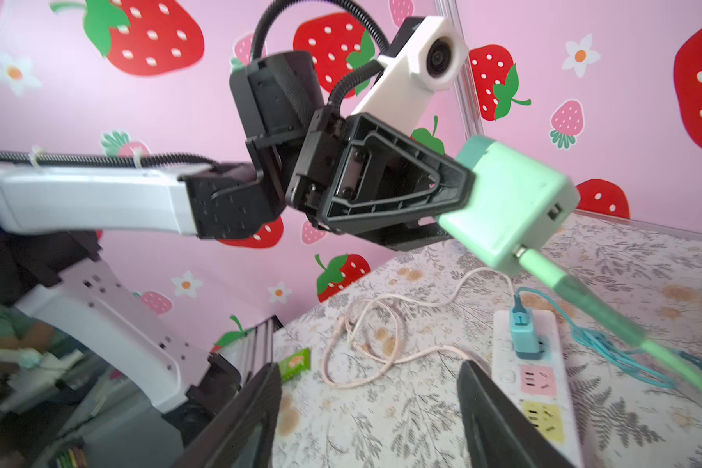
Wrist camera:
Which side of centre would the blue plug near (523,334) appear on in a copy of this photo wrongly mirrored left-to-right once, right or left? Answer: left
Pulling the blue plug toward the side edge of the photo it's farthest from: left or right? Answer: left
